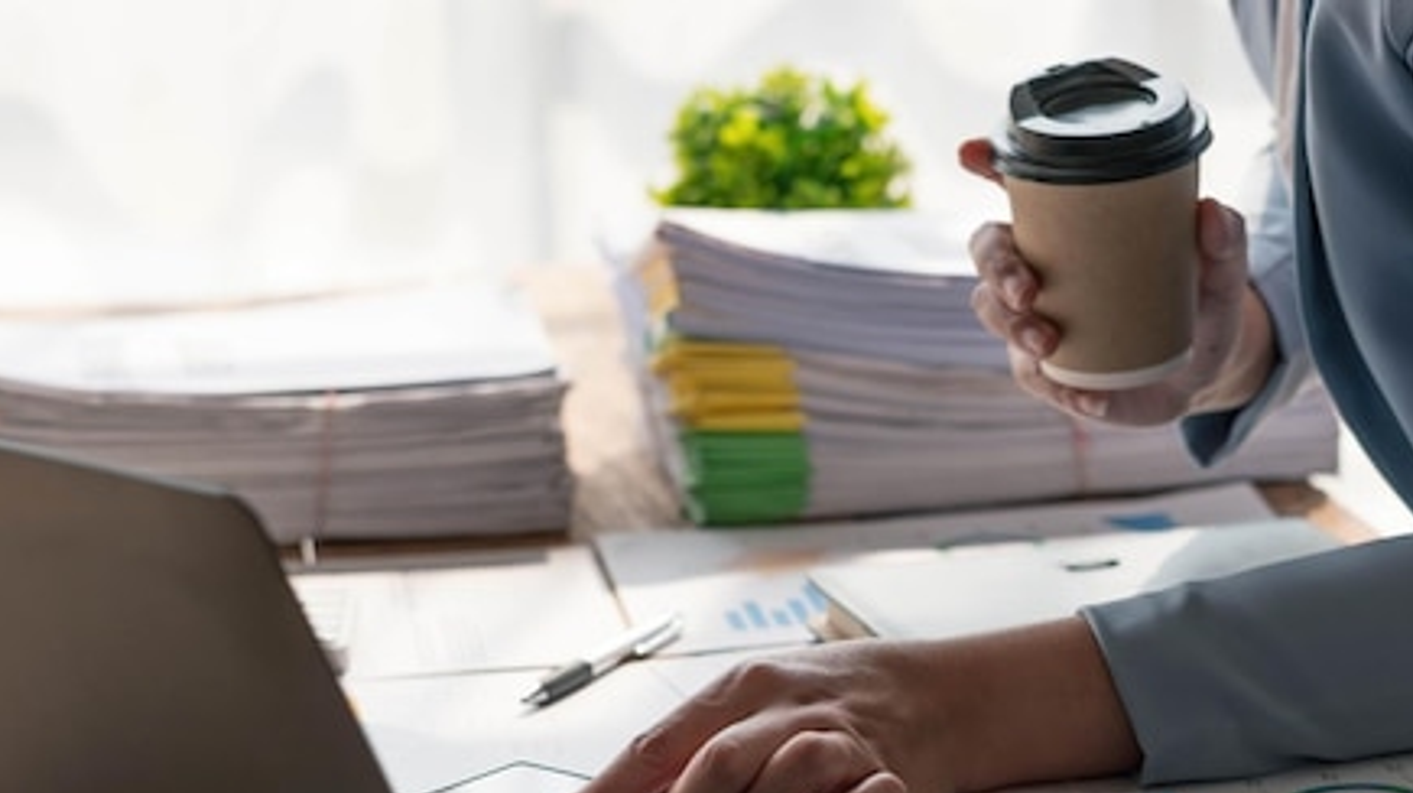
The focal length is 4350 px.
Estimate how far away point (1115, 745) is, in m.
1.613
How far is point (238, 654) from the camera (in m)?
1.319
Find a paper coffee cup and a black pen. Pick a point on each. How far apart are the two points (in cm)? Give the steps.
Paper coffee cup: pixel (1109, 216), depth ≈ 171.9 cm
Black pen: pixel (609, 658), depth ≈ 179.8 cm
Offset across the image ≈ 26.8 cm
Depth offset = 179.8 - 171.9 = 7.9 cm
Total distance = √(offset across the image² + depth offset²) = √(26.8² + 7.9²) = 27.9 cm
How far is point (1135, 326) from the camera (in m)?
1.760
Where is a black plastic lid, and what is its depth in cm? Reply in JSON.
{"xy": [1099, 125], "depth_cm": 170.1}
